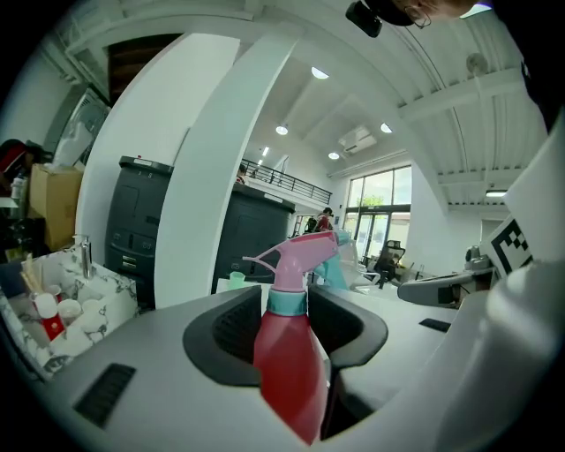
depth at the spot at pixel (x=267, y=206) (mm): 848
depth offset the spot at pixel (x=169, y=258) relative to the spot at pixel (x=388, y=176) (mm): -4621
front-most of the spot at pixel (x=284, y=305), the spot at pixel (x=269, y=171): spot at pixel (x=284, y=305)
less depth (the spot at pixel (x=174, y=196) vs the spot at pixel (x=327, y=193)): spot at pixel (x=174, y=196)
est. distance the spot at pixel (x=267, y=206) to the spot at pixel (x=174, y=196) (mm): 542
